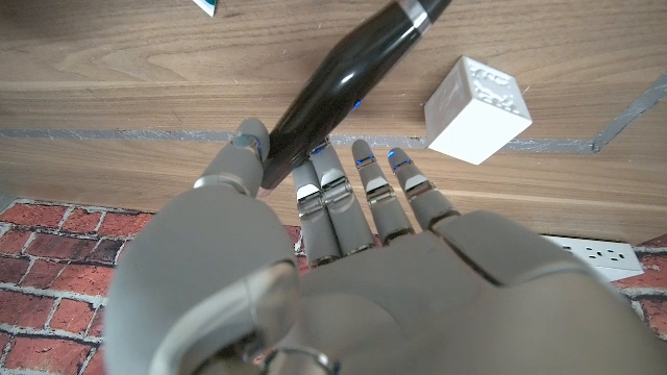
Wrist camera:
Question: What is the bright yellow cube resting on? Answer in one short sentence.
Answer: The cube is white, not yellow, and it rests on a wood-grain surface.

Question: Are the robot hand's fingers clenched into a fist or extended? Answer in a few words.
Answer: Extended

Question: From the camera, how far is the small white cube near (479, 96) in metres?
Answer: 0.178 m

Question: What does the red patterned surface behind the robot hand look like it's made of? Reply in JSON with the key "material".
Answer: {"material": "brick"}

